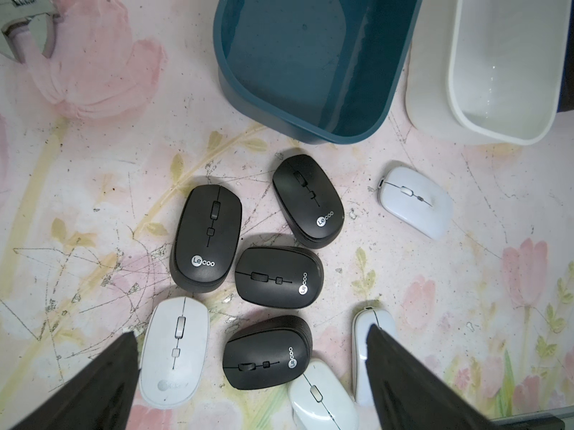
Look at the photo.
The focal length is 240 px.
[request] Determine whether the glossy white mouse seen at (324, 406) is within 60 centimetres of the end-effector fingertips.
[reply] Yes
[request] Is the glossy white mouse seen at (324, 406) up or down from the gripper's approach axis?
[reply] Down
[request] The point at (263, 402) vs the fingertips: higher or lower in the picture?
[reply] Lower
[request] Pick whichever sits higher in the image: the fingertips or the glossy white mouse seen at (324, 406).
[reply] The fingertips
